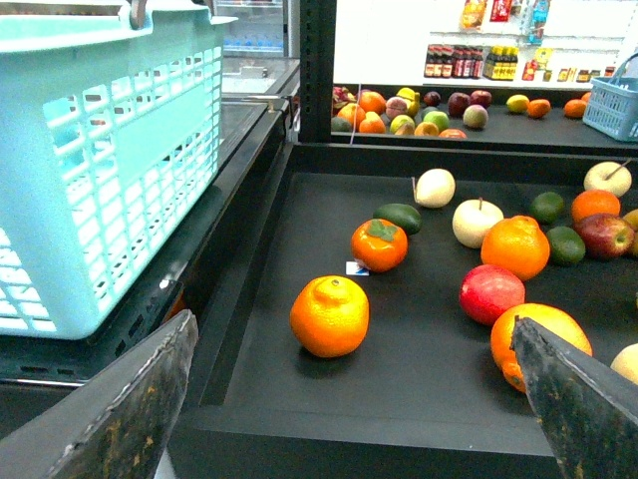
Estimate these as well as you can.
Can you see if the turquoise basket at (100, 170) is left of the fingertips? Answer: yes
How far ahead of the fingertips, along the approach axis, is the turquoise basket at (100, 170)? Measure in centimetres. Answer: around 17.7 cm
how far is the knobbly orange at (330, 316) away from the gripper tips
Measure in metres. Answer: around 0.370 m
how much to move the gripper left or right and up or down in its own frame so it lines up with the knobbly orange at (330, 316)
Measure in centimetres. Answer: right 0.6 cm / down 23.8 cm
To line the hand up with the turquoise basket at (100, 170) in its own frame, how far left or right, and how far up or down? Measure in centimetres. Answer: left 15.5 cm / down 2.0 cm
